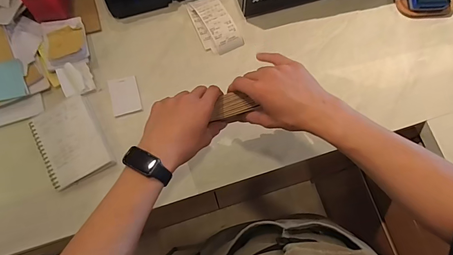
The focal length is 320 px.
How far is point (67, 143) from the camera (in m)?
0.567
